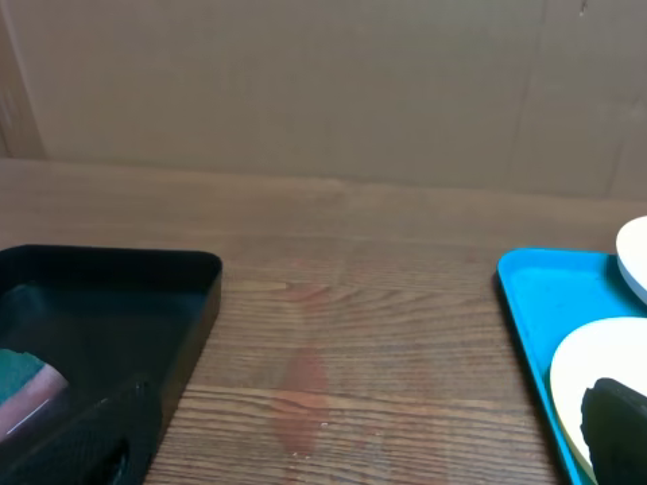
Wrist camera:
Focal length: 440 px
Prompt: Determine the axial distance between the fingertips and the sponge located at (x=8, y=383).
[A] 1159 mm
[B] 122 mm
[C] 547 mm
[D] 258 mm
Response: [B] 122 mm

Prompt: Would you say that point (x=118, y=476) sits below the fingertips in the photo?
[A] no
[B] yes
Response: [B] yes

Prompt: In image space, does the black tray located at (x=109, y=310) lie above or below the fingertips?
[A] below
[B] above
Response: [B] above

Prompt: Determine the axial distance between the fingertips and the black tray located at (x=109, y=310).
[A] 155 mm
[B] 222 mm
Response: [B] 222 mm

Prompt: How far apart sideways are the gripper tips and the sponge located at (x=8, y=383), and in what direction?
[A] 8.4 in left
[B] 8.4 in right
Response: [A] 8.4 in left

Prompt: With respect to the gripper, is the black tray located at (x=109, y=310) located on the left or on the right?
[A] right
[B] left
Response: [B] left

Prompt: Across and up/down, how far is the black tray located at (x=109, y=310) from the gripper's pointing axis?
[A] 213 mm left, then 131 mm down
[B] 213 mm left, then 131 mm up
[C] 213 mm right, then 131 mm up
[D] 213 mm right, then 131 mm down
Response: [A] 213 mm left, then 131 mm down

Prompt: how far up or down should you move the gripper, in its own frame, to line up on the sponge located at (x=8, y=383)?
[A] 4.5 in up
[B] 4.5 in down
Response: [B] 4.5 in down

